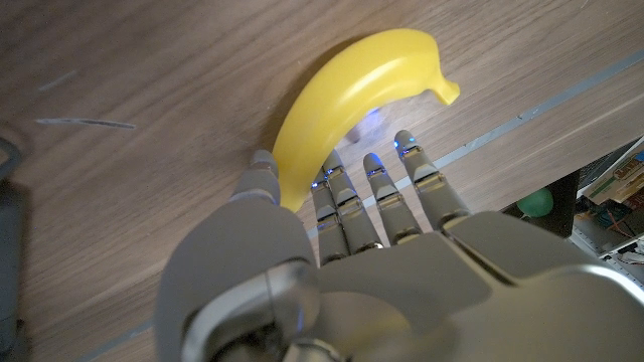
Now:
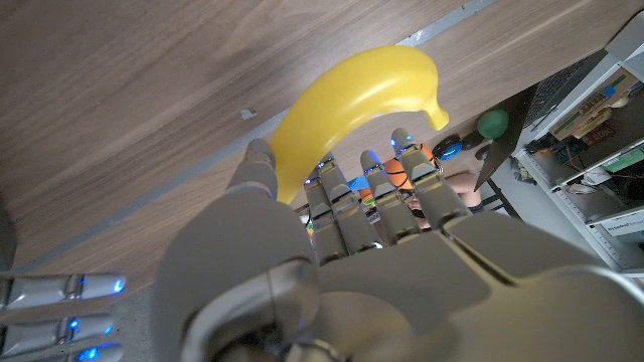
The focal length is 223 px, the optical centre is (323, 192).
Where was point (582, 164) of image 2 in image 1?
[629, 229]
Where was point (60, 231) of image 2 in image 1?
[78, 348]
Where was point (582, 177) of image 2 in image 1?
[635, 245]
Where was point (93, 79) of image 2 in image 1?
[148, 216]
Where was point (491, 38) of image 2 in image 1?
[543, 137]
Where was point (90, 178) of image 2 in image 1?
[122, 298]
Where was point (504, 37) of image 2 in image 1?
[555, 134]
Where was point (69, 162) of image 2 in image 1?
[105, 286]
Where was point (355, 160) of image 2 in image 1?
hidden
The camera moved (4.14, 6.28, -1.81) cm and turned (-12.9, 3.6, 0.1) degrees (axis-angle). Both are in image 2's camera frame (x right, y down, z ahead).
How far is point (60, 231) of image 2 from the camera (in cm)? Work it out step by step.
Same point in image 1: (78, 348)
Lens distortion: small, but non-square pixels can throw off triangulation
Estimated depth ≈ 29.9 cm
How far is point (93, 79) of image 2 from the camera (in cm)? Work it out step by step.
Same point in image 1: (148, 216)
Lens distortion: small, but non-square pixels can throw off triangulation
Estimated depth ≈ 18.0 cm
